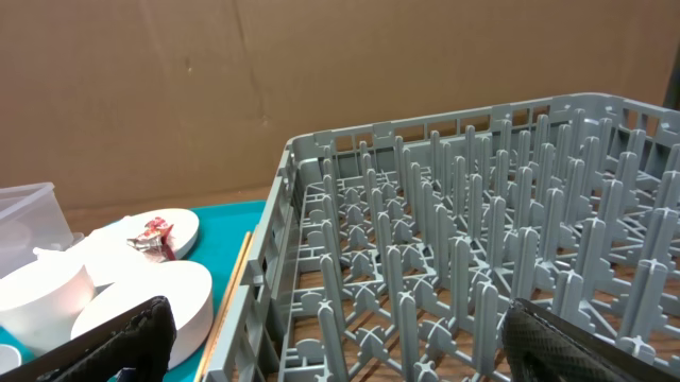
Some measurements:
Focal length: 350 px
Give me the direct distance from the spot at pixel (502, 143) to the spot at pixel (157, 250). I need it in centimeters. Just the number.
52.4
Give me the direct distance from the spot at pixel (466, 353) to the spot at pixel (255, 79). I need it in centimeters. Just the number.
49.3
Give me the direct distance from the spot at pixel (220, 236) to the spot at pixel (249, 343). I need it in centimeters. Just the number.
30.1
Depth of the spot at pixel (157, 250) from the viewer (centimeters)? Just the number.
44.9
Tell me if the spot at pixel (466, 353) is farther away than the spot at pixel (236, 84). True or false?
false
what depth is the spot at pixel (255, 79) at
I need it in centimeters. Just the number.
56.9
